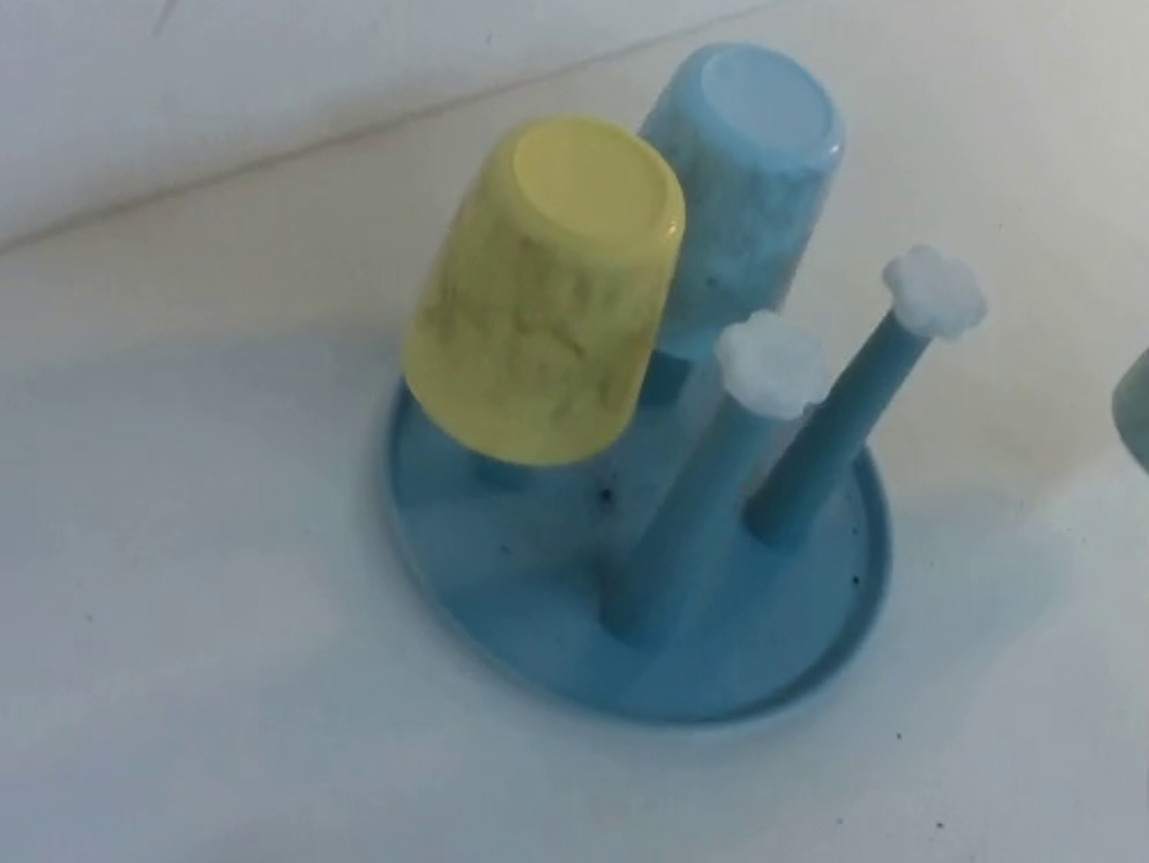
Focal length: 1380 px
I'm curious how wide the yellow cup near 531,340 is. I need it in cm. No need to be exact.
It measures about 6 cm.

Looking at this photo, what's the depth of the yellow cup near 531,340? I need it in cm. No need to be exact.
38 cm or so.

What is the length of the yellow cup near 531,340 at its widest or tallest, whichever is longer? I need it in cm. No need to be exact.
About 10 cm, I think.

